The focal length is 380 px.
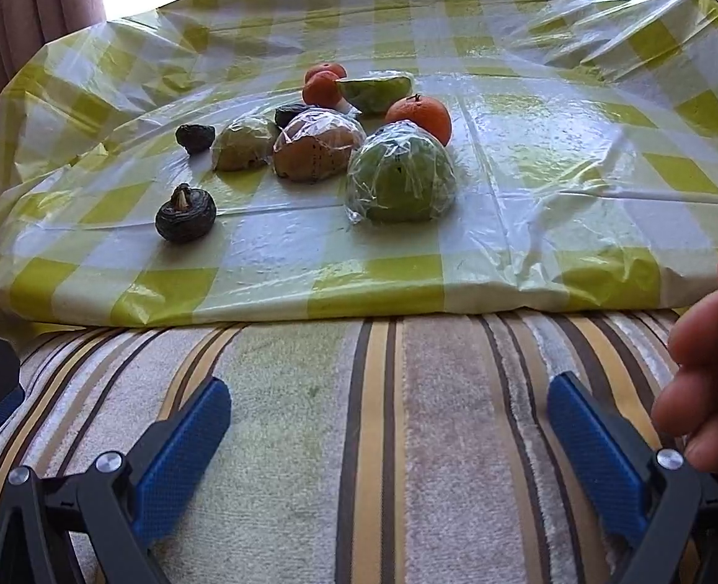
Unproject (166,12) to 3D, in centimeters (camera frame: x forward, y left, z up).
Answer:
(51.3, 38.1, 51.8)

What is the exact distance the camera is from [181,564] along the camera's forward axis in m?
0.079

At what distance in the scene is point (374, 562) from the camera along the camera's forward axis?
3.22 inches

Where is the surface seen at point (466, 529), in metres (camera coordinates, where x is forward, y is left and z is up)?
(0.086, -0.027, -0.064)

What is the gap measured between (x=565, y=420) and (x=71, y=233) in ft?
1.115

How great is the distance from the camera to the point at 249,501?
9.8 centimetres

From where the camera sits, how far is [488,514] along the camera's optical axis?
8.8cm

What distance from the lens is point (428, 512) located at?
0.301 feet

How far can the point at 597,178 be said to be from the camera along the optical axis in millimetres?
204

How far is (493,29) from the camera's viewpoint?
0.438 meters

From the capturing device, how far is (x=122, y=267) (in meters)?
0.207

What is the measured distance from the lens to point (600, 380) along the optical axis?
119mm

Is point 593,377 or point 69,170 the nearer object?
point 593,377

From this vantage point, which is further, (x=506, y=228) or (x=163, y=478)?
(x=506, y=228)

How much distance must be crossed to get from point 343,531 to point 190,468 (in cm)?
4.5

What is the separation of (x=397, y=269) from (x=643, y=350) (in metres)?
0.116

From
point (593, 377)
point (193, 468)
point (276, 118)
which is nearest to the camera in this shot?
point (193, 468)

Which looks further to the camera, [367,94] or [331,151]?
[367,94]

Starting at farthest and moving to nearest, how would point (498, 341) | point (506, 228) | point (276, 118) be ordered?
point (276, 118) > point (506, 228) > point (498, 341)

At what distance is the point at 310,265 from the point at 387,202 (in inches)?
1.93

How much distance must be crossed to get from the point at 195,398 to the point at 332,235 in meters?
0.116

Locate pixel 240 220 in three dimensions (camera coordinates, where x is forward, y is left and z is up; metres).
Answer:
(0.222, 0.072, 0.043)

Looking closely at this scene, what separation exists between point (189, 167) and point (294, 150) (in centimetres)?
12.1
